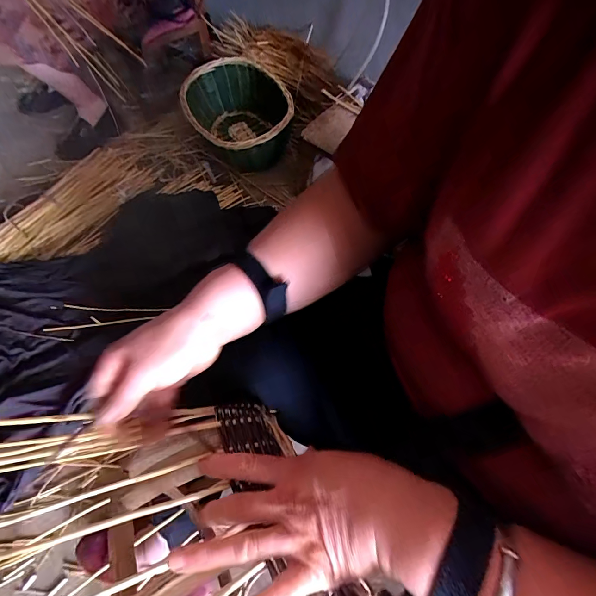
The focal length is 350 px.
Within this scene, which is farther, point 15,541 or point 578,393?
point 15,541

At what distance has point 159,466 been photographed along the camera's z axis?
33.8 centimetres

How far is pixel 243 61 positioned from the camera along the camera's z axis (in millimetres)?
1269

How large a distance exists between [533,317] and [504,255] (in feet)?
0.11

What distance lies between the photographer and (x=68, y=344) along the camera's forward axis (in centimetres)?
83.7

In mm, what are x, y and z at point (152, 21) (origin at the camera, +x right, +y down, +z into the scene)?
(-443, -841, 1079)

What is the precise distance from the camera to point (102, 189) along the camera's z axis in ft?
3.65

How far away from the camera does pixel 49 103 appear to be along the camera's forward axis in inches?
64.92

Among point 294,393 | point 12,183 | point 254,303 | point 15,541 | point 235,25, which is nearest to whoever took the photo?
point 254,303

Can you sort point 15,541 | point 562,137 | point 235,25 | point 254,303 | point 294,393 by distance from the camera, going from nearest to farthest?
point 562,137 → point 254,303 → point 294,393 → point 15,541 → point 235,25

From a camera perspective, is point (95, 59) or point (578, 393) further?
point (95, 59)

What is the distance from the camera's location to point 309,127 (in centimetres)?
94.3

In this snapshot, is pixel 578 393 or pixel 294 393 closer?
pixel 578 393

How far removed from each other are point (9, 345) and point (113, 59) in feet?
3.28

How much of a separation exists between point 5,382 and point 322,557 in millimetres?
861

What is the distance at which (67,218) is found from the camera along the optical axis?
105.2 cm

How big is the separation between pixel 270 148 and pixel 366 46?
1.650 feet

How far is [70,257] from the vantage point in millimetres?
926

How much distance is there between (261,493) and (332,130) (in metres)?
0.97

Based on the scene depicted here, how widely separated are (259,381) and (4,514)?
63.2cm

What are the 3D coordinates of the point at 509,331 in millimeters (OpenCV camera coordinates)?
(115, 18, 192)

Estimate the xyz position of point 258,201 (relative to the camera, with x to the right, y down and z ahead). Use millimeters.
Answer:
(-129, -317, 1160)

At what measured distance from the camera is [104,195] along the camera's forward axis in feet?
3.63
